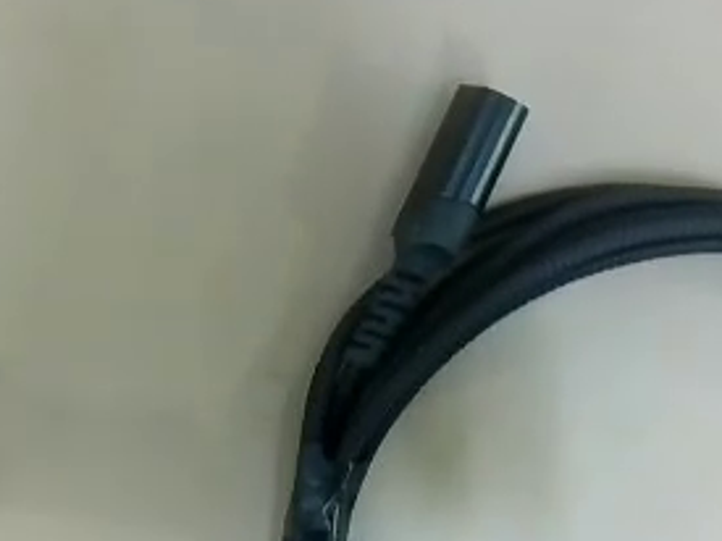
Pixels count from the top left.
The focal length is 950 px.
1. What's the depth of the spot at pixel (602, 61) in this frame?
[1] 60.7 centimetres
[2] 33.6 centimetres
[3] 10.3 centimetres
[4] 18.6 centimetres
4
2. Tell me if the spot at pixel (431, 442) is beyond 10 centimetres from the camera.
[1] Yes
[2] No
1
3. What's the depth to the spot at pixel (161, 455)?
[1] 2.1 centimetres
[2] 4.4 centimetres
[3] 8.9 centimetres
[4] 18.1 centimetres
4
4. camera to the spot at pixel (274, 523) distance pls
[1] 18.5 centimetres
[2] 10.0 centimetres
1
